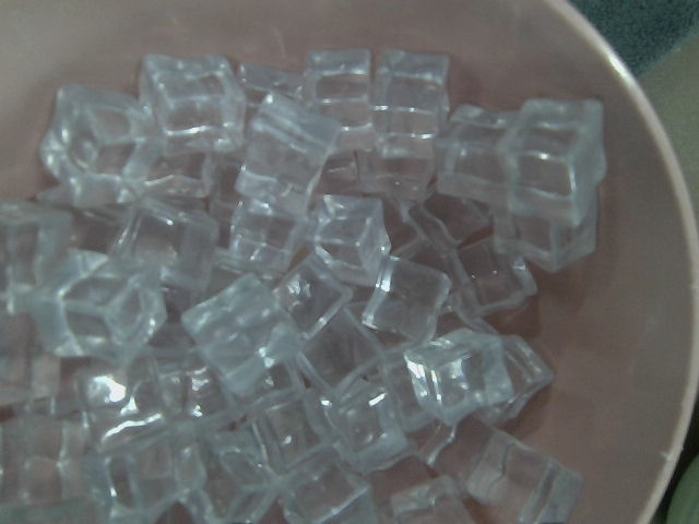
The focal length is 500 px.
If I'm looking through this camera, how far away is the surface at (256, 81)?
0.156 m.
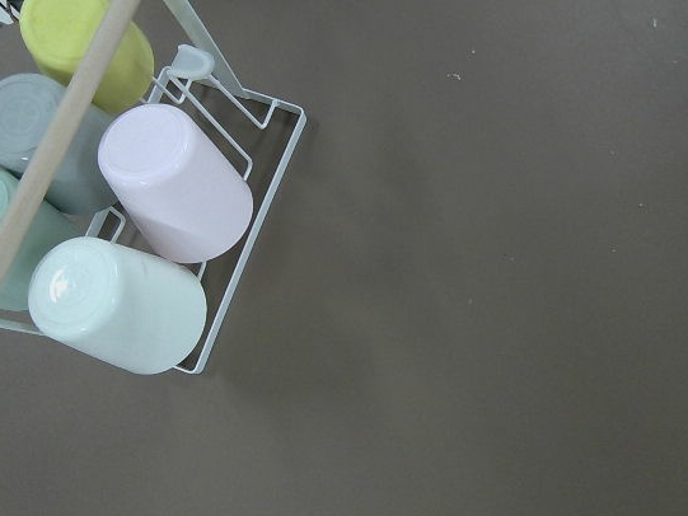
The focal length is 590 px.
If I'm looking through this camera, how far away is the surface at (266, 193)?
0.483 m.
